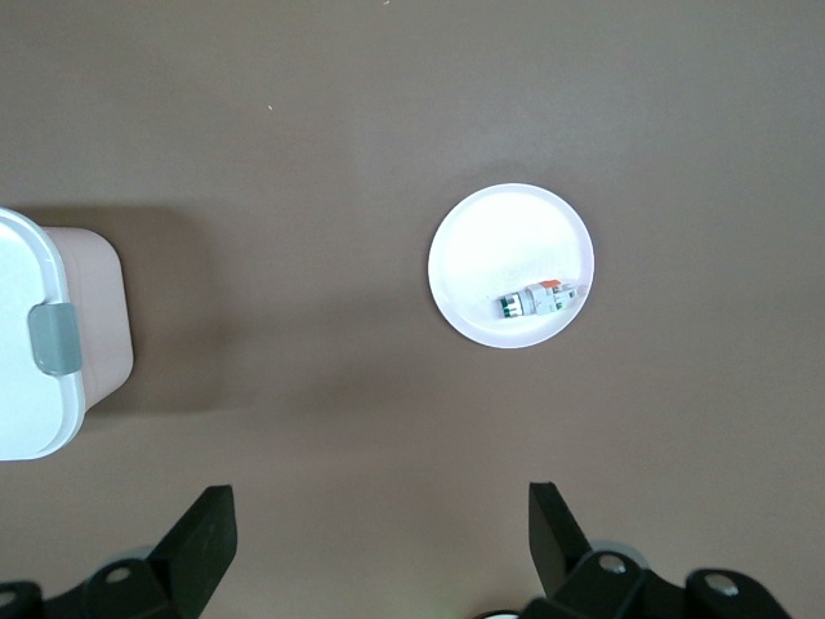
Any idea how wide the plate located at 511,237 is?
I'd estimate 18.6 cm.
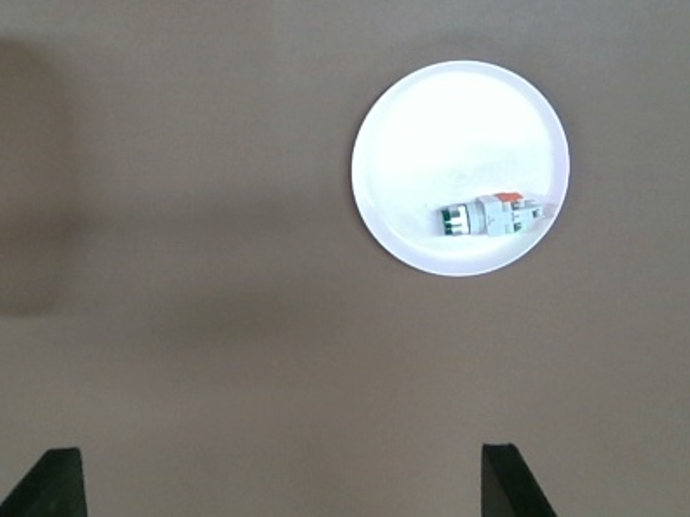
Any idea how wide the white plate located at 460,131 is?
I'd estimate 18.6 cm.
